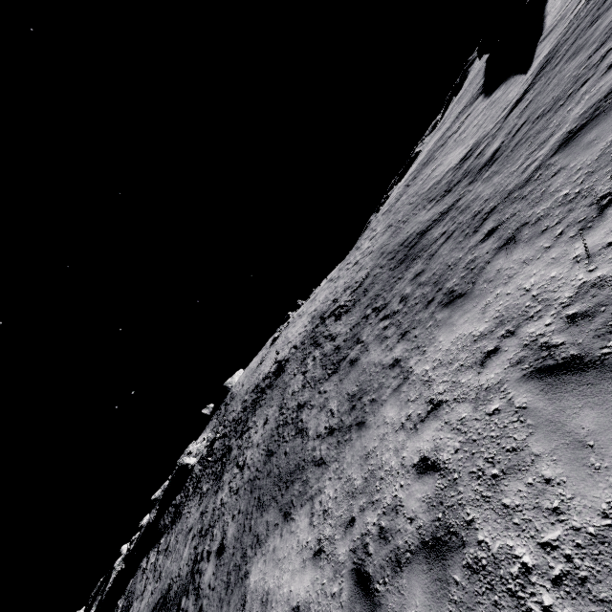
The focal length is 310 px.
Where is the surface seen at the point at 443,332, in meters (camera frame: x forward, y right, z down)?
(7.02, 3.15, 0.60)

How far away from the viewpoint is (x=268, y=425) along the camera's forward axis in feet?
64.6

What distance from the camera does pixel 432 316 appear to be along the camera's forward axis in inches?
318

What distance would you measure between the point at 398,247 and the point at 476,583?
16.3m

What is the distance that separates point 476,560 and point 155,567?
35.8 m

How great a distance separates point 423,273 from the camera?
10.8 meters

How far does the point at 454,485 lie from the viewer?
12.8 ft

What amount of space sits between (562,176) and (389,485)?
6656 millimetres

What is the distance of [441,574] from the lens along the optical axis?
3369 mm

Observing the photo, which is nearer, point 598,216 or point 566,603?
point 566,603

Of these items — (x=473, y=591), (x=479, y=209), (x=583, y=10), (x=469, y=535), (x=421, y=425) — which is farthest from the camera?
(x=583, y=10)

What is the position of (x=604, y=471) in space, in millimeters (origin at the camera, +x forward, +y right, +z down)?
(2516, 2457, 1364)

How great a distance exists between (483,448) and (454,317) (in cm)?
361

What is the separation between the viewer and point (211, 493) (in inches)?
938

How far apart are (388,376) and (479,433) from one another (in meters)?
4.64

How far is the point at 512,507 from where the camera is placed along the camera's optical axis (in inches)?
120

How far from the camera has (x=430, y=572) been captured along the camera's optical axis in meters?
3.51

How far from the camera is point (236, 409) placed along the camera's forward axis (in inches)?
1561

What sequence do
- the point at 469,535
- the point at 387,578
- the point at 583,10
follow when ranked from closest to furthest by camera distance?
the point at 469,535, the point at 387,578, the point at 583,10

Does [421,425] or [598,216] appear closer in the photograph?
[598,216]

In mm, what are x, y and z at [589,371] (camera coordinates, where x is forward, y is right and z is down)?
(3129, 2899, 670)

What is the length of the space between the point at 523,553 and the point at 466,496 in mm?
917

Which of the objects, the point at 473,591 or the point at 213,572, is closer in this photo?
the point at 473,591
